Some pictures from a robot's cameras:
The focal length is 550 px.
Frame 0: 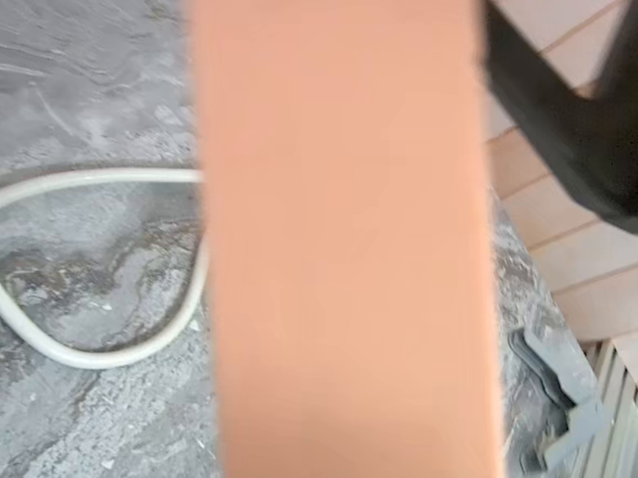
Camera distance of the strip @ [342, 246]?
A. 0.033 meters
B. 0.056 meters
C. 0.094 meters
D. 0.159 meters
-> B
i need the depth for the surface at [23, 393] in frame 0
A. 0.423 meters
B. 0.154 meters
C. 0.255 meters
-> C
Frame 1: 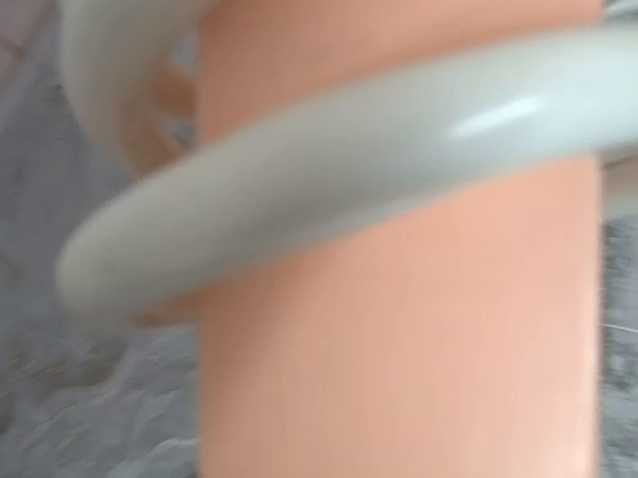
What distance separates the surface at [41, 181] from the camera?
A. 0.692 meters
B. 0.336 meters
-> B
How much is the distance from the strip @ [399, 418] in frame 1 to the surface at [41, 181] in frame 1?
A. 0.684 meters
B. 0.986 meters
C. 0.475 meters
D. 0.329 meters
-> D
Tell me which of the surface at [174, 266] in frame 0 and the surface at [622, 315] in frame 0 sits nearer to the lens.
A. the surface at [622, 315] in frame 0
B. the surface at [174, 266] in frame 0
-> B
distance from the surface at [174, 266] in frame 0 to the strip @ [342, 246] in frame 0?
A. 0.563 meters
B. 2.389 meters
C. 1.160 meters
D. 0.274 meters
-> D
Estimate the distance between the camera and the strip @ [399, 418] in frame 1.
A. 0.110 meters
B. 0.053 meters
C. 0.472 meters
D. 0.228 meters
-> B
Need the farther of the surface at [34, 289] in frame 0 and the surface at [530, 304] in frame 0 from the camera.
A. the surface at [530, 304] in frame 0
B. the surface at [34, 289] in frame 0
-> A
